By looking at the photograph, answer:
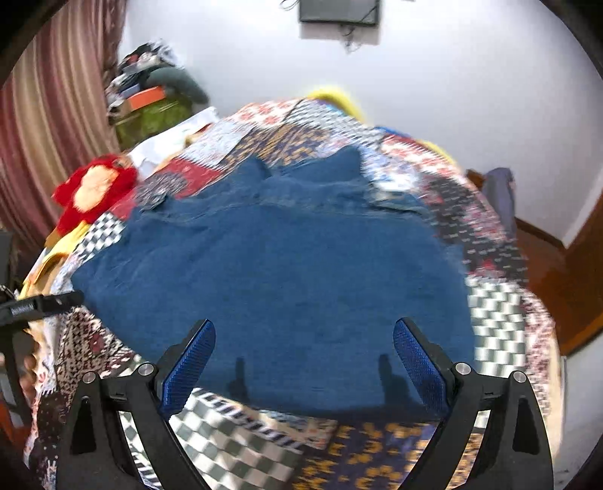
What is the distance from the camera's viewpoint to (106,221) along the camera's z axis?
0.31 m

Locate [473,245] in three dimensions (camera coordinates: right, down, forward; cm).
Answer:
(24.7, -1.3, 27.3)

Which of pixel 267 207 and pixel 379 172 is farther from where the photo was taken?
pixel 379 172

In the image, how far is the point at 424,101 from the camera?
0.93 meters

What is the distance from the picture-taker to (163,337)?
7.36 inches

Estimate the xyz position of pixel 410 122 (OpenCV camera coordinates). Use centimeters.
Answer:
(60.2, -74.5, 105.2)

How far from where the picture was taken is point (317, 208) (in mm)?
244

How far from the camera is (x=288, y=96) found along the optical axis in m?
1.17

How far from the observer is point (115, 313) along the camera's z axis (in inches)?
8.05

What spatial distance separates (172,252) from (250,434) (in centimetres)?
20.5

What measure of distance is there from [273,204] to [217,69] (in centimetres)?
154.1

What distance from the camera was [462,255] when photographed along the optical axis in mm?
265

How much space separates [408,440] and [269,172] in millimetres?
350

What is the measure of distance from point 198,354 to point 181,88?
1703 millimetres

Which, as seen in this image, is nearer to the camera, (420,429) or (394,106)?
(420,429)

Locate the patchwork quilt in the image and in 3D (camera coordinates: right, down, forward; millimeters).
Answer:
(497, 302), at (242, 60, 210)

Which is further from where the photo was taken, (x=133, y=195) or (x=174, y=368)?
(x=133, y=195)

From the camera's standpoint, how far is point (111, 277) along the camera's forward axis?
0.760 ft
